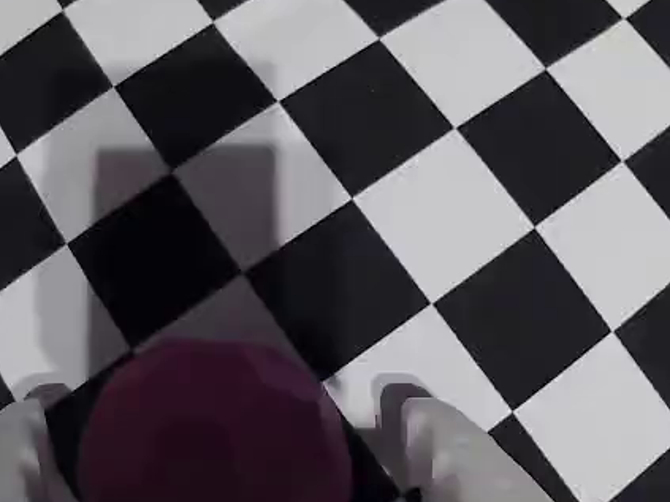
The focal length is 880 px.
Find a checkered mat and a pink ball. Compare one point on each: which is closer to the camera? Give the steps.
Checkered mat: at (506, 235), depth ≈ 13.2 cm
Pink ball: at (216, 474), depth ≈ 9.4 cm
Compare the depths: 9.4 < 13.2
Answer: pink ball
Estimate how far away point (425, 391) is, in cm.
12.6
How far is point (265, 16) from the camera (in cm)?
14.3
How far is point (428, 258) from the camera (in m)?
0.13
